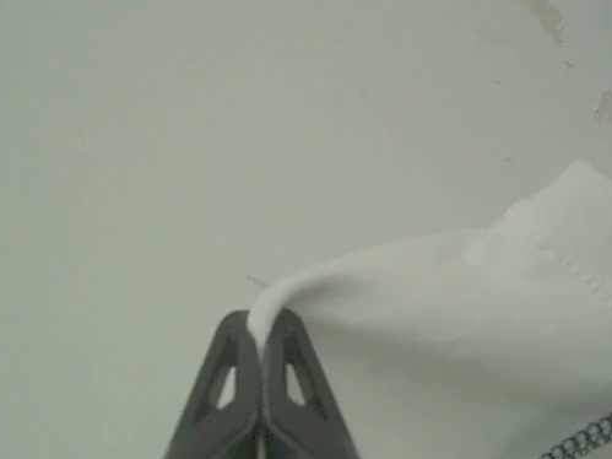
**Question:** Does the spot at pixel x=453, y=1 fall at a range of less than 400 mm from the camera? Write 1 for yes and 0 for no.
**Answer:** 1

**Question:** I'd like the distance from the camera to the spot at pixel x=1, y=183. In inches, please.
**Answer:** 8.4 in

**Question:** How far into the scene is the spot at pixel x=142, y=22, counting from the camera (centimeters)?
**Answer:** 23.7 cm

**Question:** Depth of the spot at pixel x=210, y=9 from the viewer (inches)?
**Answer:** 9.7 in

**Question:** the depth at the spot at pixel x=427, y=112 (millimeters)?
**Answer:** 267 mm

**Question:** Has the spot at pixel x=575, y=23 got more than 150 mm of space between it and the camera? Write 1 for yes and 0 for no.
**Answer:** 1

